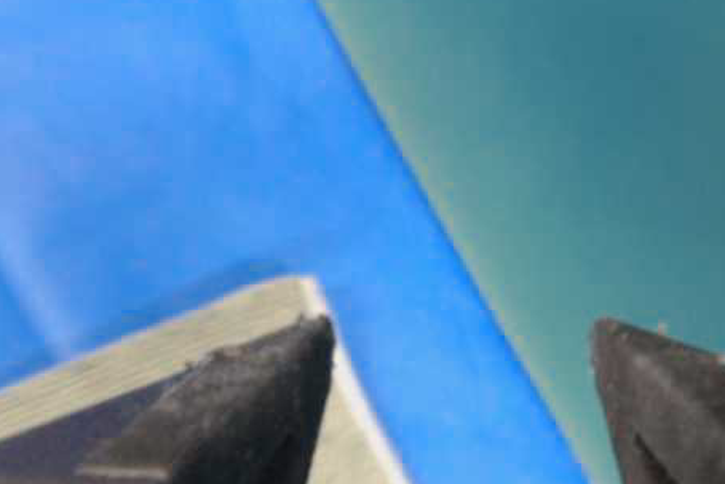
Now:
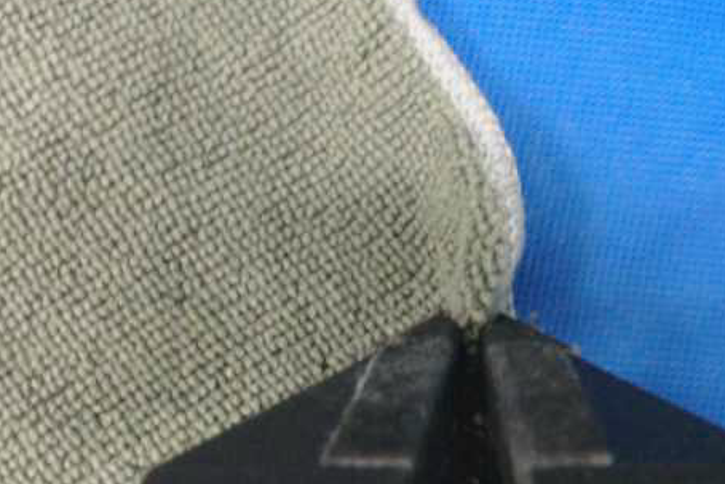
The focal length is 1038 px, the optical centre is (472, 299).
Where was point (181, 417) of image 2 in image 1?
out of view
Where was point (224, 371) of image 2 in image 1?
out of view
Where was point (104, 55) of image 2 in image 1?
out of view
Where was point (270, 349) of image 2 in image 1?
out of view
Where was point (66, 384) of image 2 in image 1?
out of view
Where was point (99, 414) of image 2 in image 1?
out of view
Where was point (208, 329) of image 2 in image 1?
out of view
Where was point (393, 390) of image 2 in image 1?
on the gripper
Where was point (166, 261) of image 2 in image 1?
out of view
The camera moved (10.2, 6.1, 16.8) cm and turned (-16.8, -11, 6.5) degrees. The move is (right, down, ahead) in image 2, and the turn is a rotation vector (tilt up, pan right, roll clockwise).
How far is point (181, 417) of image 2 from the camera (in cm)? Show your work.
In image 1: out of view, so can't triangulate
Depth ≈ 15.5 cm
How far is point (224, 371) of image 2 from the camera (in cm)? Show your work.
In image 1: out of view, so can't triangulate
Depth ≈ 15.6 cm
